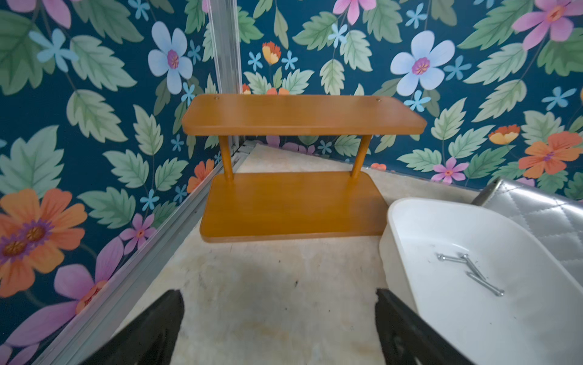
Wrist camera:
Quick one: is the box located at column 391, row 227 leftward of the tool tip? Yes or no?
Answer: no
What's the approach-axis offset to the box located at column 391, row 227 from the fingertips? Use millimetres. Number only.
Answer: 125
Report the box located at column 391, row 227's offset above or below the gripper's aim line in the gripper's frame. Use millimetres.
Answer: down: 61
